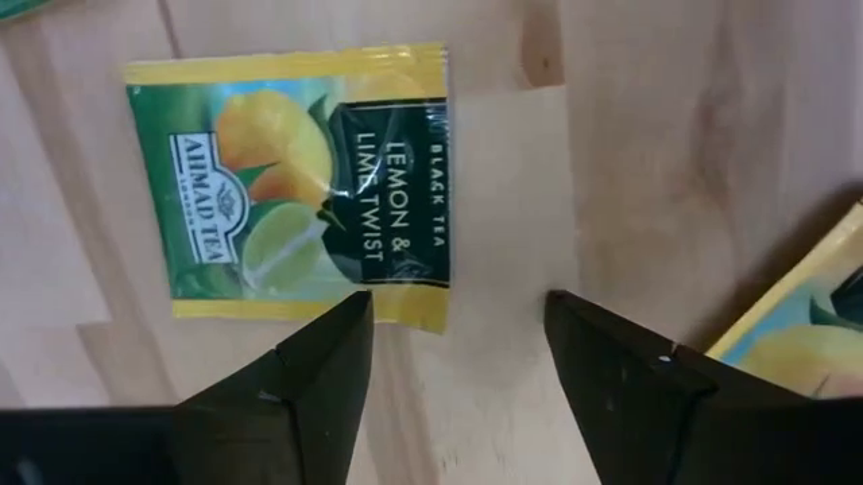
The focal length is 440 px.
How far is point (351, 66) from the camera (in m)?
0.092
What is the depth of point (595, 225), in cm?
9.7
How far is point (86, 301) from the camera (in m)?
0.121
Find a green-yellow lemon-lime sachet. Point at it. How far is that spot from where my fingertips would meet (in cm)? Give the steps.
Where the fingertips would meet: pixel (472, 317), depth ≈ 10.9 cm
Green-yellow lemon-lime sachet: pixel (294, 140), depth ≈ 9.8 cm
Forward = object depth - fingertip depth = 9.8 - 10.9 = -1.1 cm
Right of the fingertips ≈ -4.1 cm
Down from the fingertips ≈ -4.1 cm
Straight-line distance = sqrt(forward^2 + right^2 + down^2) = sqrt((-1.1)^2 + (-4.1)^2 + (-4.1)^2) = 5.9 cm
